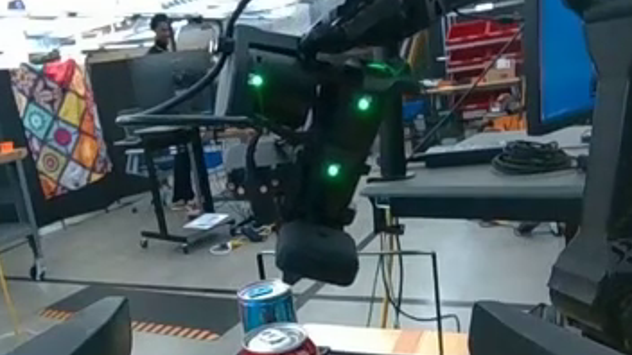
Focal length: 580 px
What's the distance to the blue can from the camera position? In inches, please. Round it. 21 inches
